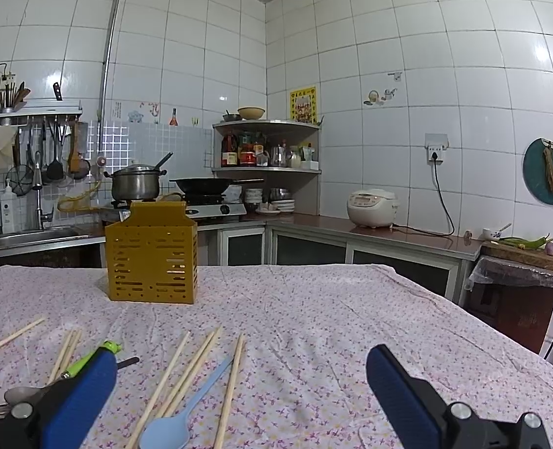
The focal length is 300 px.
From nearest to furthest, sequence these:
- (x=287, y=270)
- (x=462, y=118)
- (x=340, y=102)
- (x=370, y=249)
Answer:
(x=287, y=270)
(x=370, y=249)
(x=462, y=118)
(x=340, y=102)

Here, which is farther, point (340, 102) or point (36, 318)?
point (340, 102)

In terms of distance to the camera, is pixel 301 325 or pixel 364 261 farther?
pixel 364 261

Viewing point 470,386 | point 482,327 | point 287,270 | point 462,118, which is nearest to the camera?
point 470,386

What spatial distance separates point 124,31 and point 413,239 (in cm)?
204.9

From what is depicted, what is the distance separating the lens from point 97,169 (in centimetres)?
146.1

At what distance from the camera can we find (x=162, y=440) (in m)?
0.174

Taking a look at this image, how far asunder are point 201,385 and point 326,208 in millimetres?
1927

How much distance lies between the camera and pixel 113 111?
1522mm

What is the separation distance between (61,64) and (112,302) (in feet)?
5.372

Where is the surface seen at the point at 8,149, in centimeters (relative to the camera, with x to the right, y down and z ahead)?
(-126.8, -42.2, 100.3)

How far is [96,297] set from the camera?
1.460 feet

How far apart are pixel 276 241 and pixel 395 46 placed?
1.506 m

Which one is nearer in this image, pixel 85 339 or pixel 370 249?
pixel 85 339

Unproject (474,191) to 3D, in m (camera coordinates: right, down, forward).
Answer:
(1.108, -0.213, 1.416)

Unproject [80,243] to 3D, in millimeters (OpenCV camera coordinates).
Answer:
(-736, 57, 970)

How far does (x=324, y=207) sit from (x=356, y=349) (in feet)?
5.950

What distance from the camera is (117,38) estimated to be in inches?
57.09

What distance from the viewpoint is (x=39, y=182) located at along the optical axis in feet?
3.248

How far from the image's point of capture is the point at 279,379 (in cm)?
28.3

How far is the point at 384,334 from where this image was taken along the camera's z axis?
39.6cm

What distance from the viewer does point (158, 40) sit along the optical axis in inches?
65.59

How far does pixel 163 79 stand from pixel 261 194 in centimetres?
108.7
